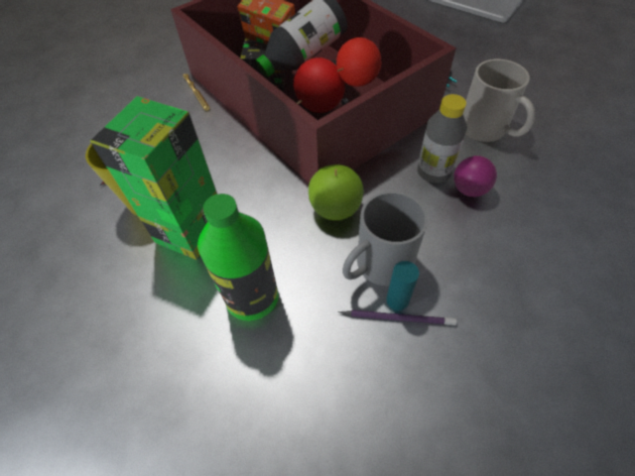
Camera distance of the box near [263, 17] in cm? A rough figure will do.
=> It's about 65 centimeters away.
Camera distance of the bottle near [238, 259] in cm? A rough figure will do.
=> It's about 40 centimeters away.
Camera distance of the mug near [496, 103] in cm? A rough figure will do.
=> It's about 61 centimeters away.
